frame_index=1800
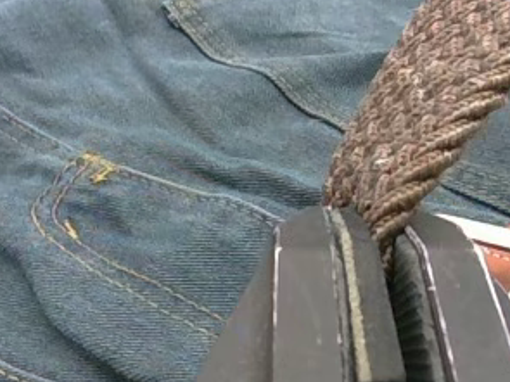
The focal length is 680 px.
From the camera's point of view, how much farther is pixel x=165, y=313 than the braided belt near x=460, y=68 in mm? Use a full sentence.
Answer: In this image, pixel x=165, y=313 is behind the braided belt near x=460, y=68 by roughly 90mm.
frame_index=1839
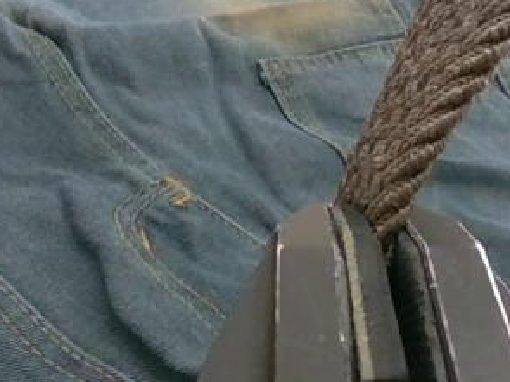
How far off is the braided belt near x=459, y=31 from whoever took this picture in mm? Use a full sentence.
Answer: In camera coordinates, the braided belt near x=459, y=31 has a depth of 81mm.
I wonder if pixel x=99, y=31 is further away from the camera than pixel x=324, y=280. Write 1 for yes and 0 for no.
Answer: 1
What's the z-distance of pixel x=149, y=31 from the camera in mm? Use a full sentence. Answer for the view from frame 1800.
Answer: Pixel x=149, y=31 has a depth from the camera of 313mm.
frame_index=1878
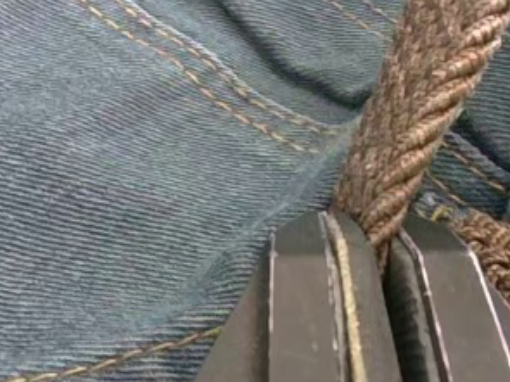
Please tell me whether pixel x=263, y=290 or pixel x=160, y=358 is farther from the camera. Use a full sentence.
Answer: When pixel x=263, y=290 and pixel x=160, y=358 are compared by camera distance, the farther is pixel x=160, y=358.
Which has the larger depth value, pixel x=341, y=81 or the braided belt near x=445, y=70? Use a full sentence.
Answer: Between pixel x=341, y=81 and the braided belt near x=445, y=70, the object deeper in the scene is pixel x=341, y=81.
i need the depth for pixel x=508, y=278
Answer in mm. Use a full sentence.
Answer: From the viewpoint of this photo, pixel x=508, y=278 is 88mm away.
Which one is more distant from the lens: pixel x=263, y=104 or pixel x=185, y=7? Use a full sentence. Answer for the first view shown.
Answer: Comparing how far pixel x=263, y=104 and pixel x=185, y=7 are from the camera, the farther is pixel x=185, y=7.
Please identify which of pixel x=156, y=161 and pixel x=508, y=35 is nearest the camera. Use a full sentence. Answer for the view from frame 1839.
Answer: Of pixel x=156, y=161 and pixel x=508, y=35, the camera is closer to pixel x=508, y=35.
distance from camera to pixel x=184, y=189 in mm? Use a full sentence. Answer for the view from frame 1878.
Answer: The depth of pixel x=184, y=189 is 129mm.
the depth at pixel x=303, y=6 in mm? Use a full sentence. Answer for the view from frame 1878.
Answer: Measured from the camera, pixel x=303, y=6 is 165mm away.
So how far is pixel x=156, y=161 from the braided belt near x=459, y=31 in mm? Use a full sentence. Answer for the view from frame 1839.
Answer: The actual distance between pixel x=156, y=161 and the braided belt near x=459, y=31 is close to 207mm.
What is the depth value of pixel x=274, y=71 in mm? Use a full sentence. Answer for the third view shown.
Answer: The distance from the camera to pixel x=274, y=71 is 153mm.
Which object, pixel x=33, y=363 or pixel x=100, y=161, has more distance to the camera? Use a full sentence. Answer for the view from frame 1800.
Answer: In terms of distance to the camera, between pixel x=33, y=363 and pixel x=100, y=161 the larger belongs to pixel x=100, y=161.
